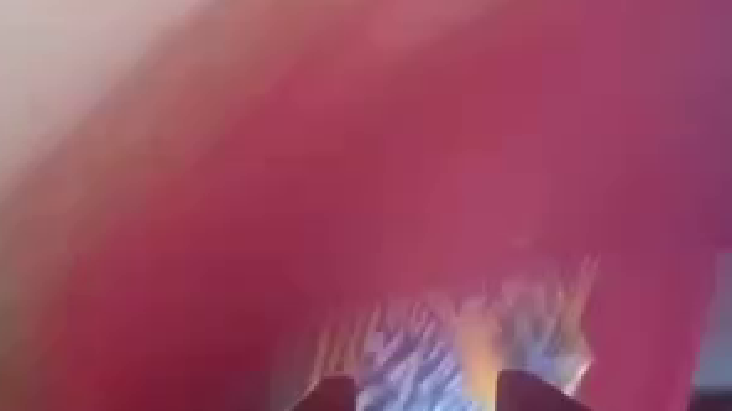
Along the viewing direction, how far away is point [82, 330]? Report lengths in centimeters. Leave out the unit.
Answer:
12.8
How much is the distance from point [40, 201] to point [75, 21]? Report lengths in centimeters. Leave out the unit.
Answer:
3.7
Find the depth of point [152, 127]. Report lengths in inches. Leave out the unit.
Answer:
6.0
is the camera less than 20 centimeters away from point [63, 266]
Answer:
Yes
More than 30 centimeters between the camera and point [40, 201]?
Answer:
No
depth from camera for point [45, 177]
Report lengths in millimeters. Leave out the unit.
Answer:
136
